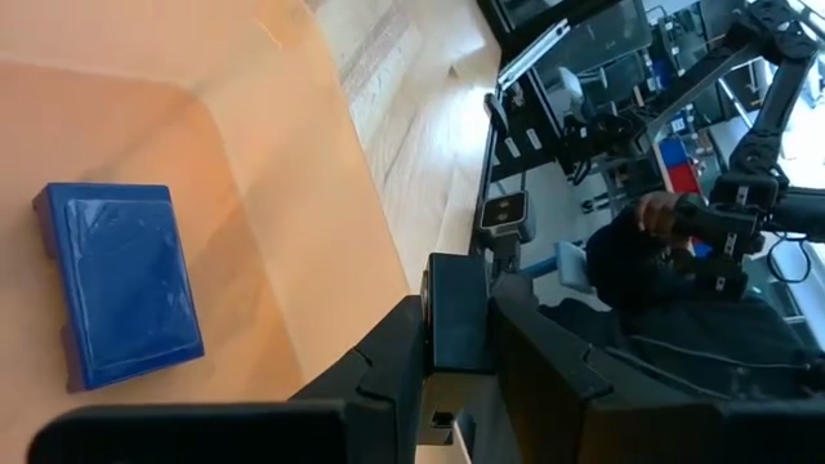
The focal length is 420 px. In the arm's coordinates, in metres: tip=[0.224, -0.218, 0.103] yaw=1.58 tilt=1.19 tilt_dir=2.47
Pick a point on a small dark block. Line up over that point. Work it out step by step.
Small dark block: at (459, 309)
Going straight down, the gripper lands at: (208, 350)
Offset right in the picture: about -0.009 m, after correcting for the viewing angle (in raw pixels, the point is right of the landing spot)
Offset up in the picture: about -0.003 m
Picture right, in the arm's axes = (cos(yaw), sin(yaw)) = (cos(1.58), sin(1.58)) = (-0.009, 1.000)
Picture up, in the arm's axes = (-sin(yaw), cos(yaw)) = (-1.000, -0.009)
Move = offset right * picture right + offset up * picture up = -0.009 * (-0.009, 1.000) + (-0.003) * (-1.000, -0.009) = (0.003, -0.009) m
Goal = tip + move = (0.224, -0.218) + (0.003, -0.009) = (0.227, -0.227) m
Length of the move = sqrt(0.003^2 + (-0.009)^2) = 0.009 m
Already lined up (within 0.02 m)? 0.009 < 0.02, so yes
